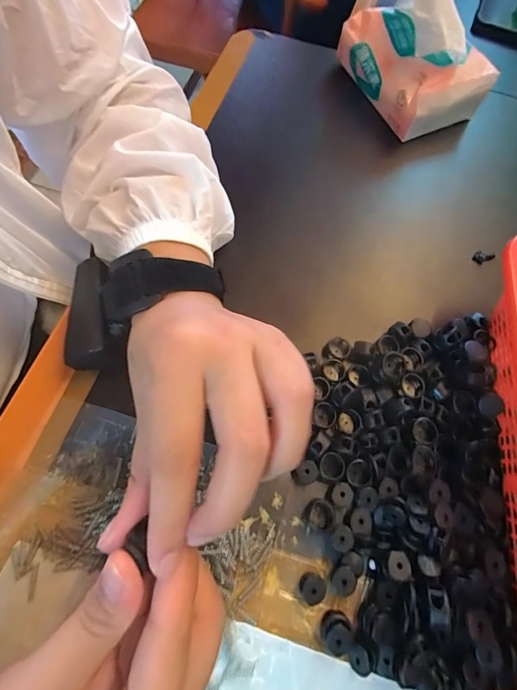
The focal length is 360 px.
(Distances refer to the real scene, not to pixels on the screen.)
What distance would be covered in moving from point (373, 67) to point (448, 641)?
0.43 metres

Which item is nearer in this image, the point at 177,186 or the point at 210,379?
the point at 210,379

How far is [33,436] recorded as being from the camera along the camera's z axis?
248 mm

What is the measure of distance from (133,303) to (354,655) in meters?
0.22

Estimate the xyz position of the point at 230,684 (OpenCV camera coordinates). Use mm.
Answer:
(-12, 171, 218)

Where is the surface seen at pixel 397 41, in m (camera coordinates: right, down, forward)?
(0.134, -0.294, 0.291)

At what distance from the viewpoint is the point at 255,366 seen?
0.500 feet

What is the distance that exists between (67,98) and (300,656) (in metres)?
0.36

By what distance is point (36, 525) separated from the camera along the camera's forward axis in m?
0.24

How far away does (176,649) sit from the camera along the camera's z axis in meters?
0.15

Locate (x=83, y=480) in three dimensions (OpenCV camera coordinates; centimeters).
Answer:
(-10.4, 7.7, 24.2)

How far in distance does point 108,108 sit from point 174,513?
25.7 centimetres

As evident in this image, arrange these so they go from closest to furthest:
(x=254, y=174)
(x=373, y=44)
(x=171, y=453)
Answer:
1. (x=171, y=453)
2. (x=373, y=44)
3. (x=254, y=174)

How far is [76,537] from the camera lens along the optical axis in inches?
9.16

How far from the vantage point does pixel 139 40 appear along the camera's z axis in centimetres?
25.4

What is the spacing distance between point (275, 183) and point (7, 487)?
478mm

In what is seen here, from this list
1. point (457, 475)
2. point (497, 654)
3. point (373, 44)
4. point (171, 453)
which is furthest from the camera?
point (373, 44)

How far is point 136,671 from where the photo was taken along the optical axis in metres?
0.15

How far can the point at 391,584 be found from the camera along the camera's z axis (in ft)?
0.72

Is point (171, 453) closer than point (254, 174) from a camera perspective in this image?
Yes

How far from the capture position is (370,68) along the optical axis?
30.5 cm

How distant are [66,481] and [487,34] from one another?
64.1 centimetres

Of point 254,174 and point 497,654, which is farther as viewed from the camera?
point 254,174
